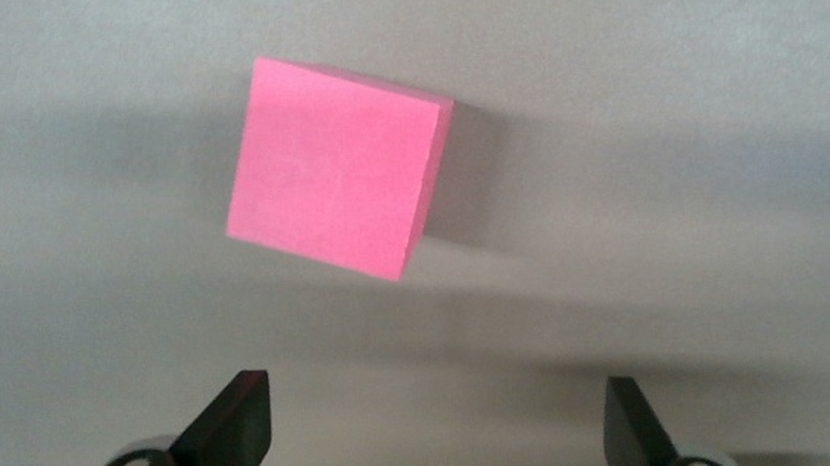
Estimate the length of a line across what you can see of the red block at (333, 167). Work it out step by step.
Actual span ≈ 5.9 cm
Opposite edges: (311, 257), (355, 79)
Apparent span = √((355 − 311)² + (257 − 79)²) = 183 px
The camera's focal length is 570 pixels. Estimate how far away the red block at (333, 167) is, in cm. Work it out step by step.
Depth = focal length × actual span / apparent span = 570 × 5.9 / 183 = 18.4 cm
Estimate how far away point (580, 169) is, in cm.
23.4
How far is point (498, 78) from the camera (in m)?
0.230
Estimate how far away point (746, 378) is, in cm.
24.7
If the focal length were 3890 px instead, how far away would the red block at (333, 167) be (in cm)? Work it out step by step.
Depth = focal length × actual span / apparent span = 3890 × 5.9 / 183 = 125.4 cm
